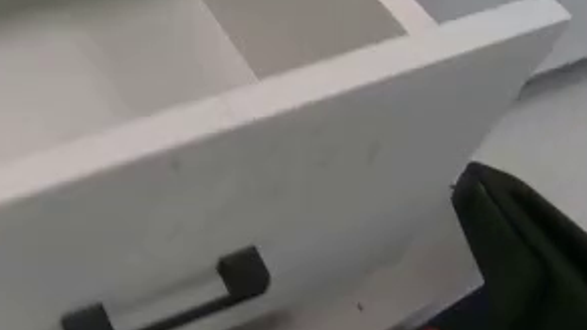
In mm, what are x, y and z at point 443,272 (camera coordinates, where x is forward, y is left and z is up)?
(659, -139, -104)

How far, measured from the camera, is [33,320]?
27.5 centimetres

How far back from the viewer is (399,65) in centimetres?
27.9

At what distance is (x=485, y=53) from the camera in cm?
30.5

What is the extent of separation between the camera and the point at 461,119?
1.133ft

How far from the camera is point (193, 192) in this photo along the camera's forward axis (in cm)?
26.3

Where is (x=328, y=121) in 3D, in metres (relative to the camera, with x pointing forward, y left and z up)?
(0.277, -0.012, 0.017)

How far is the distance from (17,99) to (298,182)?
228 mm

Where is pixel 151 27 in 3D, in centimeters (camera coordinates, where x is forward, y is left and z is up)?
(48.9, 10.8, 10.3)

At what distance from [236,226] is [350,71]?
0.289 ft

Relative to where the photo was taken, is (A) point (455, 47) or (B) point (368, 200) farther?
(B) point (368, 200)

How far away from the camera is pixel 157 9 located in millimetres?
501

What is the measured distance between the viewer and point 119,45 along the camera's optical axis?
472 millimetres

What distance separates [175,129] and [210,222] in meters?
0.067

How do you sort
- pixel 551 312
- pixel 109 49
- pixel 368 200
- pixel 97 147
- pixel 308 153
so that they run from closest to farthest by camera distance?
pixel 551 312 → pixel 97 147 → pixel 308 153 → pixel 368 200 → pixel 109 49

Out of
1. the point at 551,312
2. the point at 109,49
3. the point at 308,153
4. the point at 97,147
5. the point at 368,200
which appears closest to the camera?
the point at 551,312

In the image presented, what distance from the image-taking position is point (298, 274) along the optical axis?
15.85 inches

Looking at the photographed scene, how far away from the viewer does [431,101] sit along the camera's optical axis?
31.2 centimetres

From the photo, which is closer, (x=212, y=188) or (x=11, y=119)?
(x=212, y=188)

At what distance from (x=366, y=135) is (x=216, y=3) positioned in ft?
0.793

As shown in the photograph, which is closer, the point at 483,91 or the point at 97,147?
the point at 97,147

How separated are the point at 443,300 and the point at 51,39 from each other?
421mm

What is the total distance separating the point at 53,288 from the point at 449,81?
194 mm
